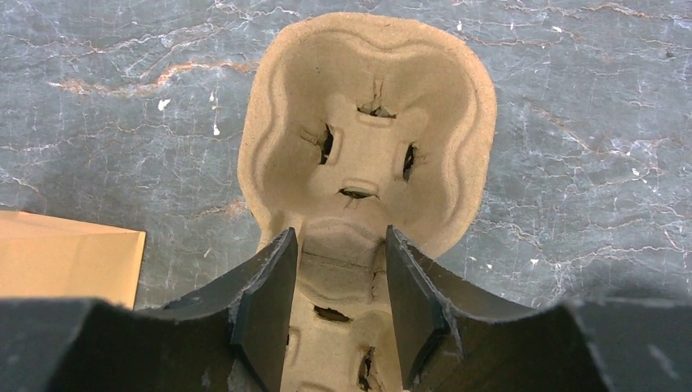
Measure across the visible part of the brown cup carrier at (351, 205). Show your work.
Actual size ≈ 9.6 cm
Endpoints: (241, 185), (467, 227)
Size in the image = √((467 − 241)² + (227 − 185)²) = 230 px
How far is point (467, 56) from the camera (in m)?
0.139
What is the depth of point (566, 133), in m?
0.215
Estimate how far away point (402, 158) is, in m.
0.185
